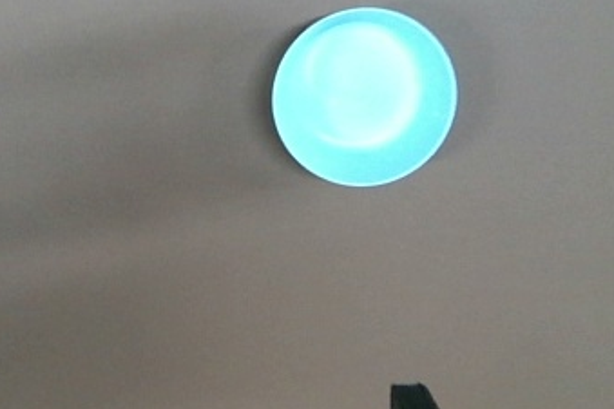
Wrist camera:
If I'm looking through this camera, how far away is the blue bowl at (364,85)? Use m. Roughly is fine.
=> 0.48 m
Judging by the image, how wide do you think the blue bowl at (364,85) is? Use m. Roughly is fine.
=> 0.12 m
